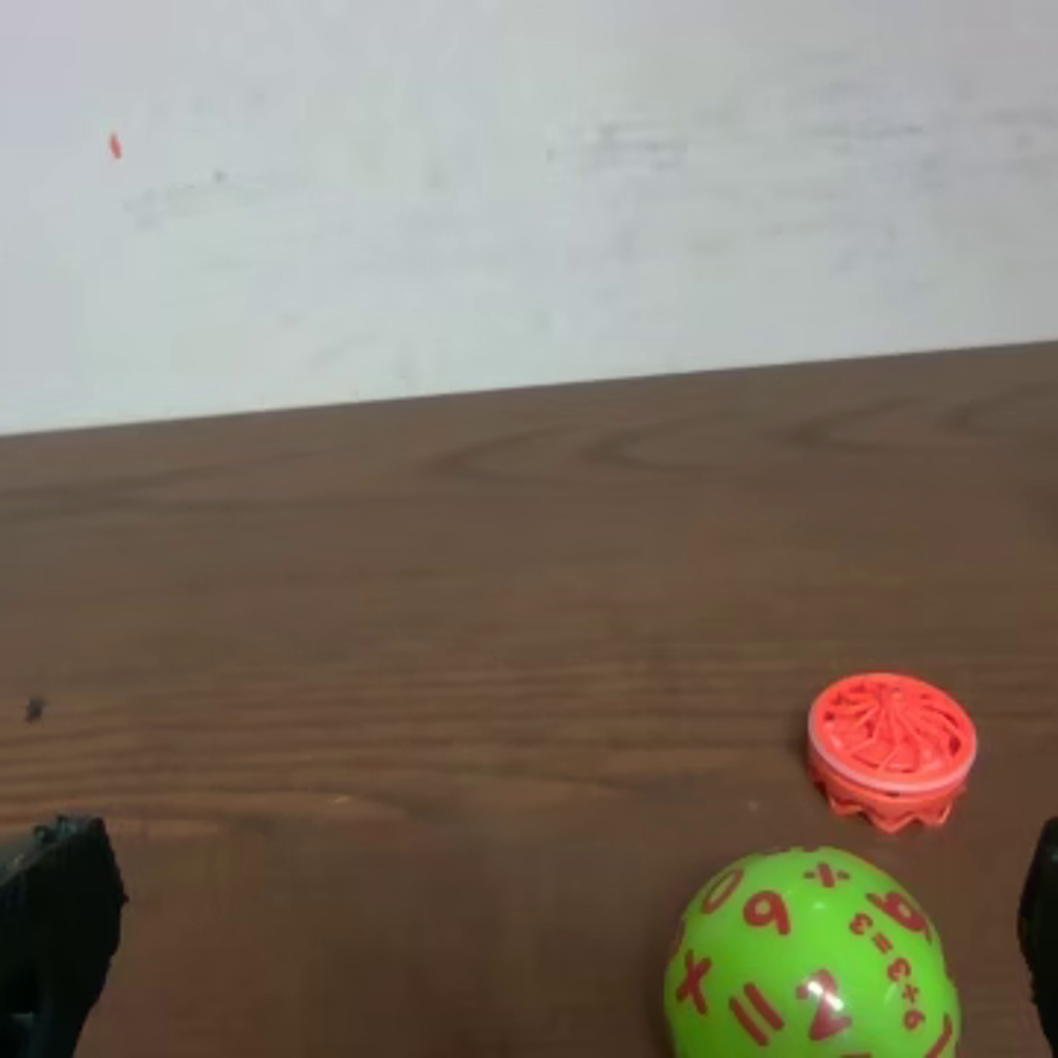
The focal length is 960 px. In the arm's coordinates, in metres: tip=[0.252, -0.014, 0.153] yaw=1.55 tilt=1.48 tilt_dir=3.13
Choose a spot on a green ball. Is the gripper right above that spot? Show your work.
Green ball: pixel (803, 974)
Spot straight below the gripper: below the image
Offset right in the image ≈ 0.047 m
Offset up in the image ≈ 0.057 m
Image right, in the arm's axes = (cos(yaw), sin(yaw)) = (cos(1.55), sin(1.55)) = (0.021, 1.000)
Image up, in the arm's axes = (-sin(yaw), cos(yaw)) = (-1.000, 0.021)
Move = offset right × image right + offset up × image up = 0.047 × (0.021, 1.000) + 0.057 × (-1.000, 0.021) = (-0.056, 0.048) m
Target = tip + move = (0.252, -0.014) + (-0.056, 0.048) = (0.196, 0.034) m
Distance to move = √((-0.056)² + 0.048²) = 0.074 m
Lined up (within 0.02 m)? 0.074 ≥ 0.02, so no
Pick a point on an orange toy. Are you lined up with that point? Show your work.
Orange toy: pixel (889, 730)
Spot straight below the gripper: below the image
Offset right in the image ≈ 0.100 m
Offset up in the image ≈ 0.164 m
Image right, in the arm's axes = (cos(yaw), sin(yaw)) = (cos(1.55), sin(1.55)) = (0.021, 1.000)
Image up, in the arm's axes = (-sin(yaw), cos(yaw)) = (-1.000, 0.021)
Move = offset right × image right + offset up × image up = 0.100 × (0.021, 1.000) + 0.164 × (-1.000, 0.021) = (-0.162, 0.103) m
Target = tip + move = (0.252, -0.014) + (-0.162, 0.103) = (0.090, 0.089) m
Distance to move = √((-0.162)² + 0.103²) = 0.192 m
Lined up (within 0.02 m)? 0.192 ≥ 0.02, so no
